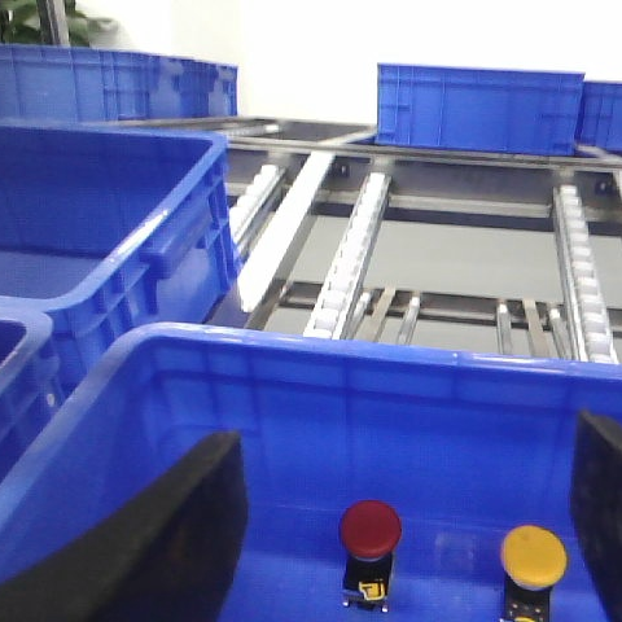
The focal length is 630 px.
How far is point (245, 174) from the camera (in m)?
1.026
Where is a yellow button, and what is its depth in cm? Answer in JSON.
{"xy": [533, 553], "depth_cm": 37.3}
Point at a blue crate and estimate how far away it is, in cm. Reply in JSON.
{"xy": [432, 106], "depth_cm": 128.6}
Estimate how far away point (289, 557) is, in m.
0.449
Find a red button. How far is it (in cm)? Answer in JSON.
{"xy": [371, 525], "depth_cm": 38.8}
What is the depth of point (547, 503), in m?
0.446
